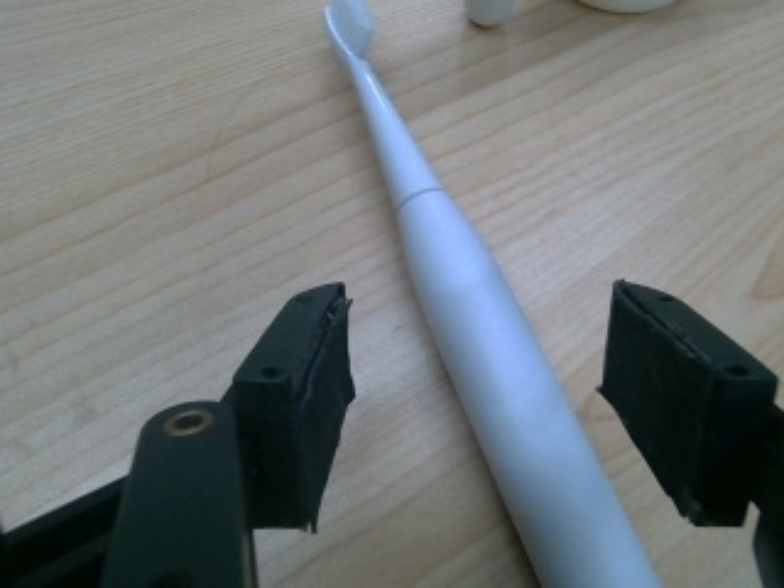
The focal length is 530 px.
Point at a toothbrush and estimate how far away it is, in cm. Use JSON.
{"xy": [584, 547], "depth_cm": 11.6}
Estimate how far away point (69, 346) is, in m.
0.143
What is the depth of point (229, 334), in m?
0.148
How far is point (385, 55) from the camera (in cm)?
18.9
